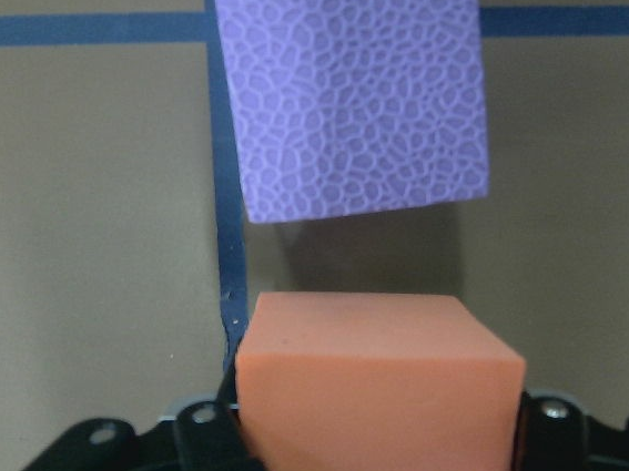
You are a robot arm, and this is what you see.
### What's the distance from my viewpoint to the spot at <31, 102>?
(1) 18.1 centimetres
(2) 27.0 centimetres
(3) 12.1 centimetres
(1)

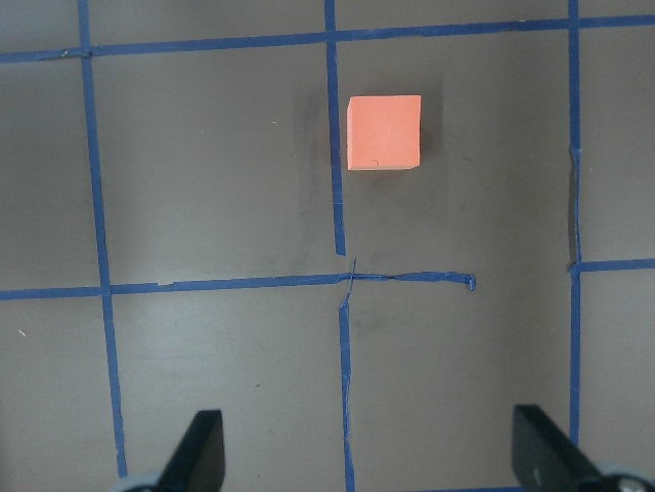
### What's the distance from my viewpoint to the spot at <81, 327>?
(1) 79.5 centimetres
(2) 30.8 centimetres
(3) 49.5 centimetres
(3)

